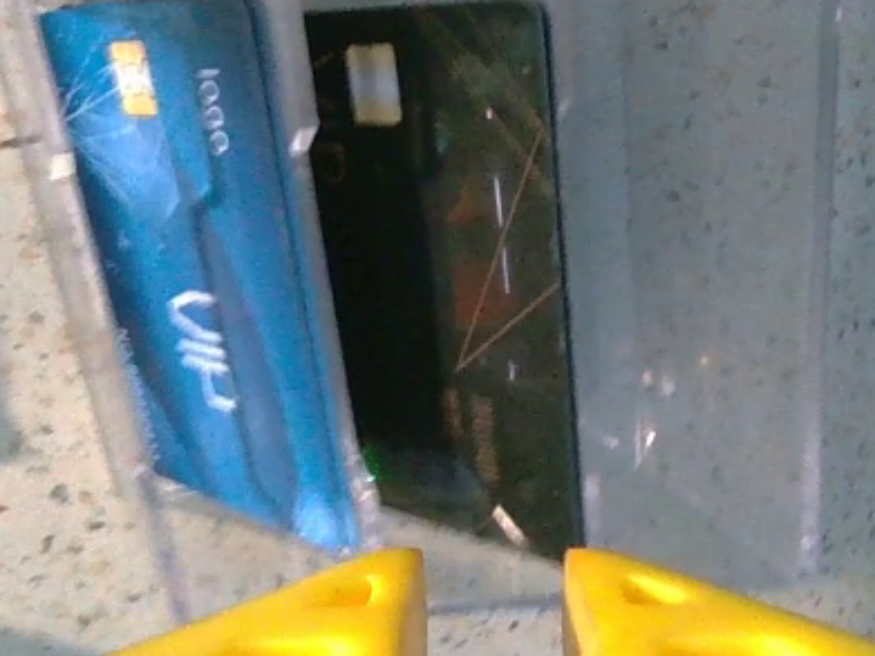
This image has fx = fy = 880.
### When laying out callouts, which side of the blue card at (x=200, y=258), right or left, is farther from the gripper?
left

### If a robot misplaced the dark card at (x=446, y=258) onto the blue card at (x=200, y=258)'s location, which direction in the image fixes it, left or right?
right

